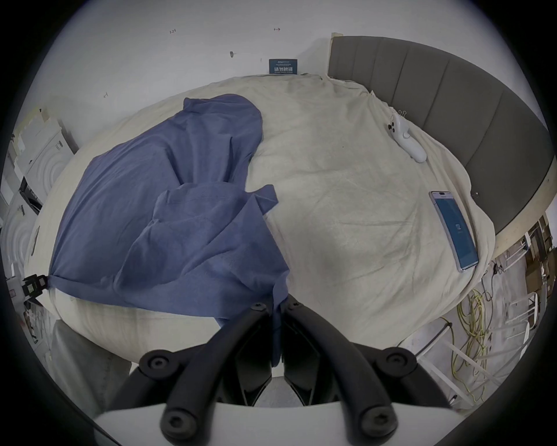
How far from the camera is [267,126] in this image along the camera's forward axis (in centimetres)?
29.3

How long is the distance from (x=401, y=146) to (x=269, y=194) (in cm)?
31.6

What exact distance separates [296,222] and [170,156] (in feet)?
0.84

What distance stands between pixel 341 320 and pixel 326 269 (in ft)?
0.18

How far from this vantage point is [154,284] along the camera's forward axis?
147 mm

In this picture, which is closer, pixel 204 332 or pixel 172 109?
pixel 204 332

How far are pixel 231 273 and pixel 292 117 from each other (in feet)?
1.09

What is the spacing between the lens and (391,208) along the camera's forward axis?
193 millimetres

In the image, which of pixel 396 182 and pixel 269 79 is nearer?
pixel 396 182

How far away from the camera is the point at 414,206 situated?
7.62 inches

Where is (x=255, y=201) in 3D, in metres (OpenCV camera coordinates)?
(-0.025, -0.024, 0.178)

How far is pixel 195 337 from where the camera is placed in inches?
4.94

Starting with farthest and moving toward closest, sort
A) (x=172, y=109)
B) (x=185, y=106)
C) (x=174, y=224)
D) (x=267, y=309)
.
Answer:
(x=172, y=109) > (x=185, y=106) > (x=174, y=224) > (x=267, y=309)

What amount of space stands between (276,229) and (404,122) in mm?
378

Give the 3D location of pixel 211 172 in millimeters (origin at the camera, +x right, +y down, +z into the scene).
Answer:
(-93, -71, 211)

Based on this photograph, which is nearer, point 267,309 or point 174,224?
point 267,309

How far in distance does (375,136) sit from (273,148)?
0.729 ft

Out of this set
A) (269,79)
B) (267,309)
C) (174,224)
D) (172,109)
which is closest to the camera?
(267,309)

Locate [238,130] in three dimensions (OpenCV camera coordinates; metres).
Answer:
(-0.076, -0.174, 0.272)

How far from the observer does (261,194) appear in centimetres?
20.2

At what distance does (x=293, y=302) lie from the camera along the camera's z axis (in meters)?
0.09

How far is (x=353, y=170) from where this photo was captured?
0.748 ft

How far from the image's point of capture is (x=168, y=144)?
0.26 metres
